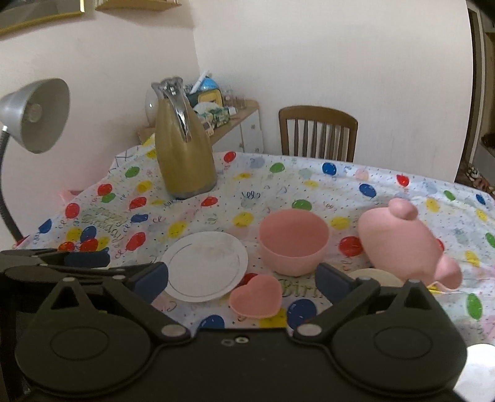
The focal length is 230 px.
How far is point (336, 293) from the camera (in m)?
0.101
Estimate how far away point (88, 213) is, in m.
0.502
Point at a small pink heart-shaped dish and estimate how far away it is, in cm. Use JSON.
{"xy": [256, 296], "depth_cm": 31.1}
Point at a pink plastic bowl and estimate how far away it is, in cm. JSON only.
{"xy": [293, 241], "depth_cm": 37.1}
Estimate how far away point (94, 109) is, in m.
0.677
